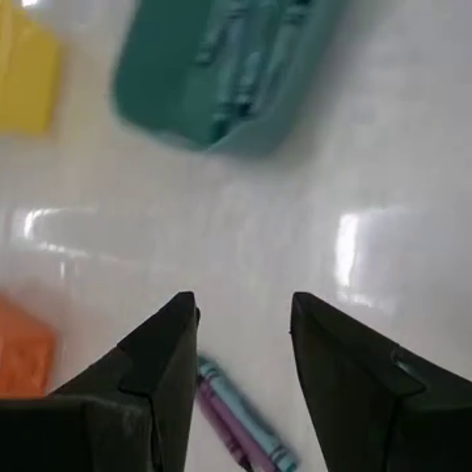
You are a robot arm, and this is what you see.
Pulling the teal basket @ (164, 87) toward the side edge of the photo it's closest to: left or right?
Left.

In a top-bottom mirrored copy of this photo, which side shows the orange basket @ (7, 348), right or left?
Left.

